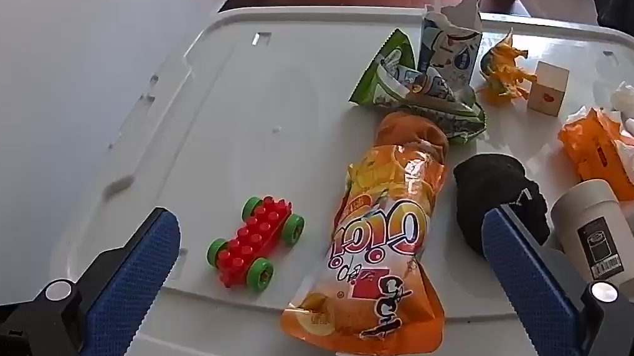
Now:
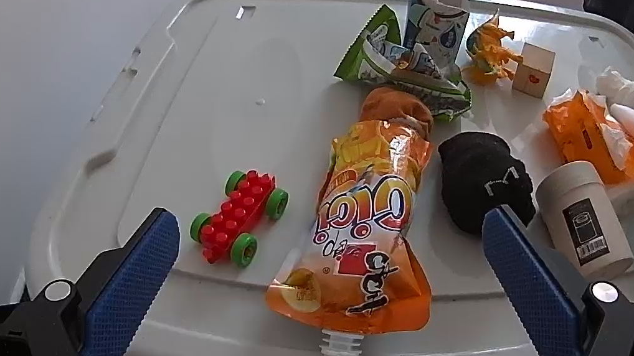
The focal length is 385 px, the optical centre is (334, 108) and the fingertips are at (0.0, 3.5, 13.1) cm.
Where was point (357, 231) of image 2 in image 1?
[371, 256]
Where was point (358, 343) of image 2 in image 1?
out of view
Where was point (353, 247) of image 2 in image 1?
[367, 271]
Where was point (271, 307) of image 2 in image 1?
[286, 331]
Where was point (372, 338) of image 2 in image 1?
out of view
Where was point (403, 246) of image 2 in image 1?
[417, 270]
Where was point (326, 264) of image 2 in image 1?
[340, 289]
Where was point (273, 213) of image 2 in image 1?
[289, 239]
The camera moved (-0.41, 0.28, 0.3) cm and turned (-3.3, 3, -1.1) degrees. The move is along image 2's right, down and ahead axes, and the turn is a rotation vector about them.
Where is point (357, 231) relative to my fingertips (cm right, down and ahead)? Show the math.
Match in image 1: (371, 256)
Lens distortion: small
With the camera's turn undone = (371, 256) rotated by (3.3, -3, 1.1) degrees = (348, 231)
Parallax in x = 348 - 357 = -9 px, too small to triangulate
Depth: about 19.2 cm
Right of the camera: about 1.2 cm
Down from the camera: about 6.4 cm
Offset = (right, down, depth) - fingertips = (1.2, 6.4, 19.2) - (0.0, 3.5, 13.1) = (1.2, 2.9, 6.1) cm
Would closing now pinch that exact spot? no
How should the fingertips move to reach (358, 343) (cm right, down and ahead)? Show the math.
Match in image 1: out of view, so can't triangulate
Depth: about 16.0 cm
Right of the camera: about 1.2 cm
Down from the camera: about 11.3 cm
Offset = (right, down, depth) - fingertips = (1.2, 11.3, 16.0) - (0.0, 3.5, 13.1) = (1.2, 7.8, 2.9) cm
Would closing now pinch that exact spot? no
